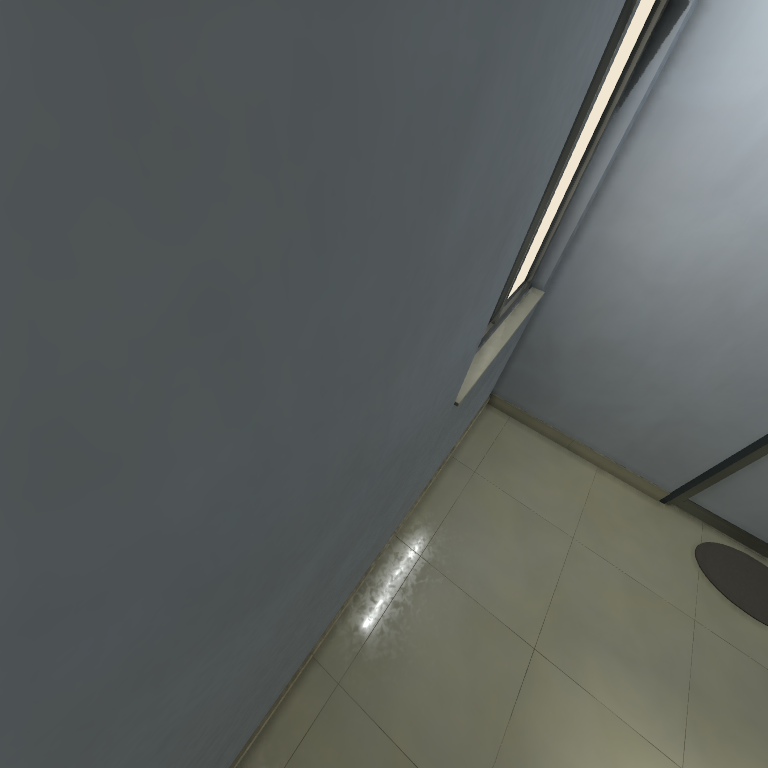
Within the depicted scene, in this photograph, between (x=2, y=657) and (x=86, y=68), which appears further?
(x=2, y=657)

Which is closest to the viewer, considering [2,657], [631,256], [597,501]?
[2,657]

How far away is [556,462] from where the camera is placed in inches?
86.51

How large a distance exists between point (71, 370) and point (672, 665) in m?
2.345

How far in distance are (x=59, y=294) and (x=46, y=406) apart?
0.159ft

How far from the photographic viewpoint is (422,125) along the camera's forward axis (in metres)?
0.253

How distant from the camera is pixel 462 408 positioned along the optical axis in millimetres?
1431

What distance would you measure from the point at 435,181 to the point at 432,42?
0.322ft

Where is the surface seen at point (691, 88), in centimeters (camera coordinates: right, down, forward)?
(101.1, -97.2, 115.6)

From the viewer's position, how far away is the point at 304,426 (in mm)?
342

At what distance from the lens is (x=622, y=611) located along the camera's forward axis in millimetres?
1673

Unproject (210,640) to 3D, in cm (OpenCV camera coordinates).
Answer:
(-21.1, 31.2, 42.7)

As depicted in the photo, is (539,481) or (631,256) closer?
(631,256)

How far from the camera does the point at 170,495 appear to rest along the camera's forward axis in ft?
0.762

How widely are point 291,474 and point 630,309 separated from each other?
5.937 feet

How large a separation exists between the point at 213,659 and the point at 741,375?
2093 mm

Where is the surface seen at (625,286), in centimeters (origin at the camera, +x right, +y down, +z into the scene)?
(108.6, -43.9, 158.2)

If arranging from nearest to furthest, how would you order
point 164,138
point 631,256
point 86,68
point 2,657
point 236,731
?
1. point 86,68
2. point 164,138
3. point 2,657
4. point 236,731
5. point 631,256

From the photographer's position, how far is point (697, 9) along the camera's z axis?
106.5 cm

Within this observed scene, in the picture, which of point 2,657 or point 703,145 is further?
point 703,145

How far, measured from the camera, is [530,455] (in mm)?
2209

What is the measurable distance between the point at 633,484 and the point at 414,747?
1.786m

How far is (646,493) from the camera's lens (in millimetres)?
2112
